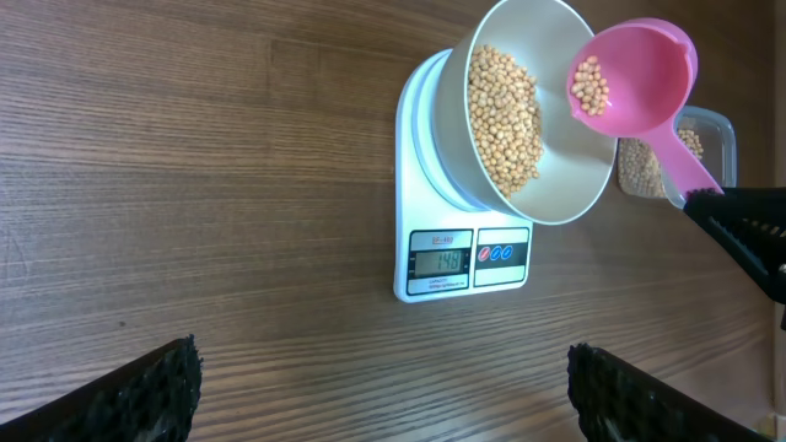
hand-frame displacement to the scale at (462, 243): right by 2.4 inches, down by 3.9 inches and forward by 9.3 inches
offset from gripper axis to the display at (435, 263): right by 1.4 inches and down by 4.3 inches
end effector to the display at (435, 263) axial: 8.6 inches
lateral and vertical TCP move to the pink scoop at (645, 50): right by 6.1 inches and up by 2.4 inches
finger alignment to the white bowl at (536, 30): right by 4.5 inches and up by 2.8 inches
